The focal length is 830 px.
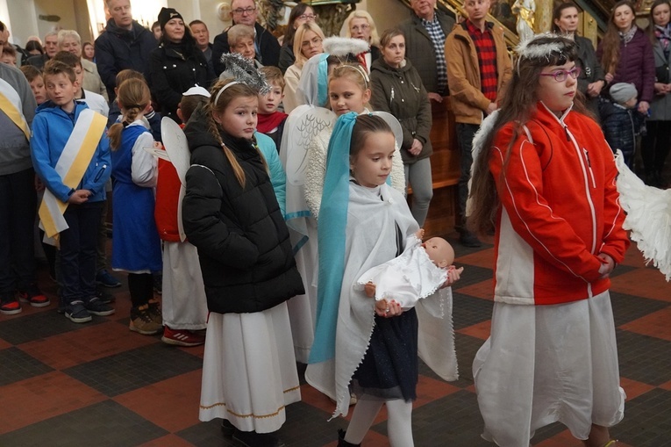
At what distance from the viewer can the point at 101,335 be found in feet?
17.9

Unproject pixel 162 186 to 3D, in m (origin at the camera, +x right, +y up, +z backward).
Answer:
(-1.04, 0.22, -5.00)

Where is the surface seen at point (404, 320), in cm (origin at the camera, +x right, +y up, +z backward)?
(27, -38, -322)

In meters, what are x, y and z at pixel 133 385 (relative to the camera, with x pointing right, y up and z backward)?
(-1.12, -0.90, -4.59)

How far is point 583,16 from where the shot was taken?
11141 mm

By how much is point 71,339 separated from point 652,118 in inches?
258

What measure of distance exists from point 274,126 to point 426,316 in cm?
181

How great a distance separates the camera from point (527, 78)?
123 inches

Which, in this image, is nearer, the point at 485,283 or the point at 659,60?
the point at 485,283

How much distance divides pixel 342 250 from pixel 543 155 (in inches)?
32.9

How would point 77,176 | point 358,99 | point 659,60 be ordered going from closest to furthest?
1. point 358,99
2. point 77,176
3. point 659,60

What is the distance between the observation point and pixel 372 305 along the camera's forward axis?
3.13 m

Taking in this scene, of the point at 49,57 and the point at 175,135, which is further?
the point at 49,57

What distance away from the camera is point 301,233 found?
4.37 m

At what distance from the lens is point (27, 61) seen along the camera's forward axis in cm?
881

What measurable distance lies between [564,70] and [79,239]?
386 centimetres

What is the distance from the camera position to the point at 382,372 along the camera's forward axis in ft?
10.3

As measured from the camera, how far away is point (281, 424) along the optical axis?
145 inches

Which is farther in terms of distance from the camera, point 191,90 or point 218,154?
point 191,90

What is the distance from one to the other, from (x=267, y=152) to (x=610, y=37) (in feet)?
18.8

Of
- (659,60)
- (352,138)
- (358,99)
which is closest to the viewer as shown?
(352,138)

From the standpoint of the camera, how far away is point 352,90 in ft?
13.2

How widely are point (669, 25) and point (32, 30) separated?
12825 millimetres
